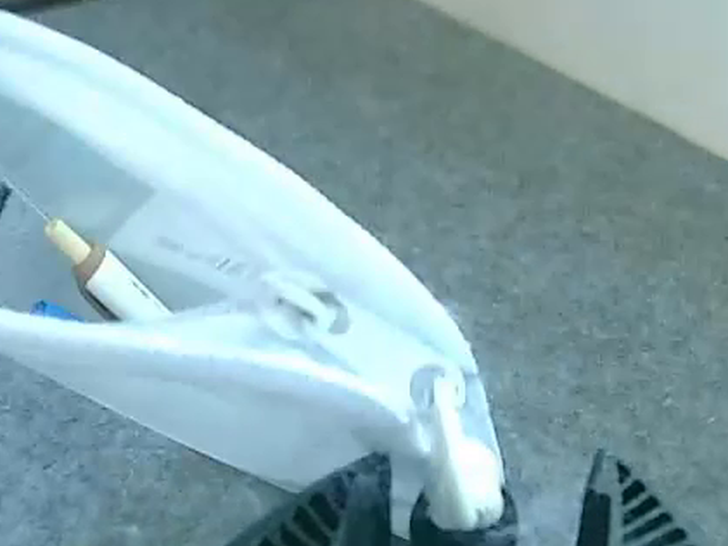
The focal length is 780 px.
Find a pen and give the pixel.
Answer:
(104, 273)

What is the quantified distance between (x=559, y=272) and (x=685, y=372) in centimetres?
7.8

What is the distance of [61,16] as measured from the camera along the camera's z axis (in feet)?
1.88

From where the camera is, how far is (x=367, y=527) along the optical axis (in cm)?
11.4

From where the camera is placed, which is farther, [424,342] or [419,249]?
[419,249]

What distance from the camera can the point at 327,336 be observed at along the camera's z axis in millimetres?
130

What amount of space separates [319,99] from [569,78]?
163 millimetres

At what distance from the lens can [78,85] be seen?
0.13 metres

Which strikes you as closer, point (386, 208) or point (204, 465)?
point (204, 465)

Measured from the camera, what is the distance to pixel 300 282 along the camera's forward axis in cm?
13.1

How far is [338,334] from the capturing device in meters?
0.13

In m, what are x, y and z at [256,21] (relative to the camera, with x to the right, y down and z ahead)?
(-0.072, -0.172, 0.561)

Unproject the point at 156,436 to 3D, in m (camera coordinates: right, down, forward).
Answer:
(-0.081, 0.064, 0.312)

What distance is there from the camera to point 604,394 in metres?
0.32

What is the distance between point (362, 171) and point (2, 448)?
0.720ft

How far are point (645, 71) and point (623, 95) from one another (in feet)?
0.07

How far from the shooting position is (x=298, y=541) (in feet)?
0.34

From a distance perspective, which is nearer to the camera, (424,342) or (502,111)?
(424,342)
